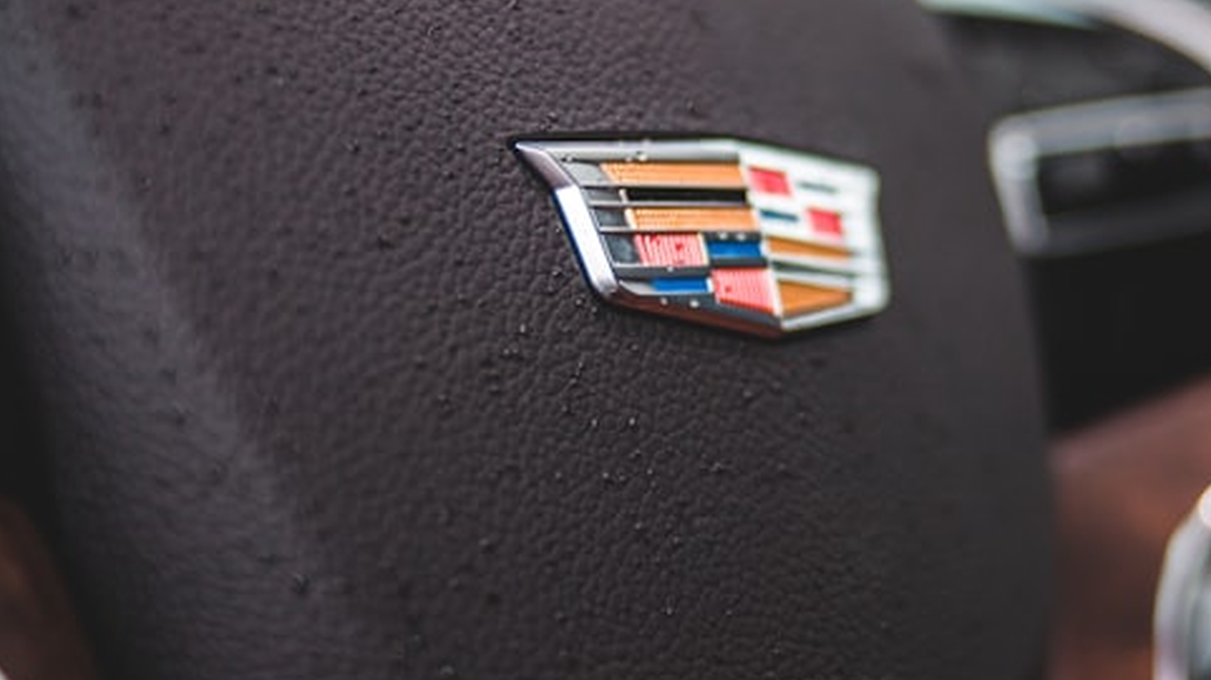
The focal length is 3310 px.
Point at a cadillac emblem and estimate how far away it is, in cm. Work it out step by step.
Location: (721, 230)
Endpoints: (514, 149), (887, 265)
Size in the image = √((887 − 514)² + (265 − 149)²) = 391 px
True size ≈ 5.0 cm
Distance from the camera = focal length × true size / size in the image = 3310 × 5.0 / 391 = 42.3 cm
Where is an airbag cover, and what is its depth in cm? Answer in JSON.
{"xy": [449, 447], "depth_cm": 38.8}
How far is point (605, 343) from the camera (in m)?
0.403
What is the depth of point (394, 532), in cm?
38.3
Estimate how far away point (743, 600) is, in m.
0.412
